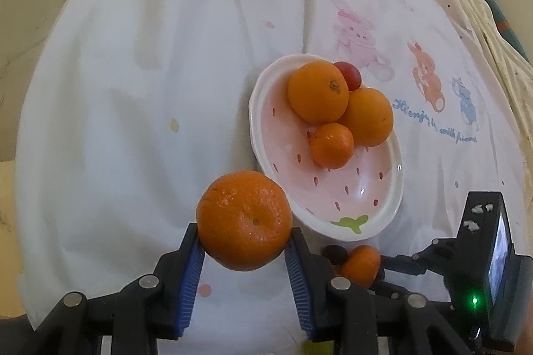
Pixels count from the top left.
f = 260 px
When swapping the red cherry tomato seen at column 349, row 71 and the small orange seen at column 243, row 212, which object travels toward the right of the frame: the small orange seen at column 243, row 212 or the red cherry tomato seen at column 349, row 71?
the small orange
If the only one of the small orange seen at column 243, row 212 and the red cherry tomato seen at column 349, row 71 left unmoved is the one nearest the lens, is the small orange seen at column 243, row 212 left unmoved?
yes
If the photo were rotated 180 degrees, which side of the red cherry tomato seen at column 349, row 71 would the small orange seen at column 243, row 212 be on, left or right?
right
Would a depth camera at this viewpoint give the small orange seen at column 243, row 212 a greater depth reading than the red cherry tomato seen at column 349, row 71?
no
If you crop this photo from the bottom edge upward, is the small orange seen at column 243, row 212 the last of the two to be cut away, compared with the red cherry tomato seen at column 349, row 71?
no
